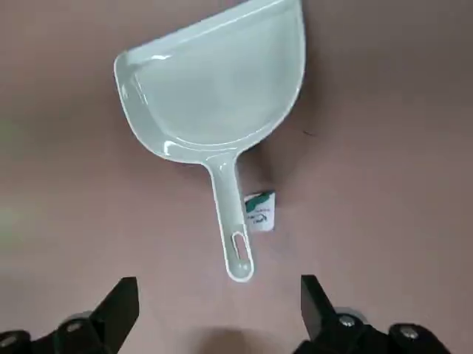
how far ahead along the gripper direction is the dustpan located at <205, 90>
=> ~0.218 m
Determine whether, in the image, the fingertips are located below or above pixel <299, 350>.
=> above
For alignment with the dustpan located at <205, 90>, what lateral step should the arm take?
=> 0.032 m left
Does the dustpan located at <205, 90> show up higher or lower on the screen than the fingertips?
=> higher
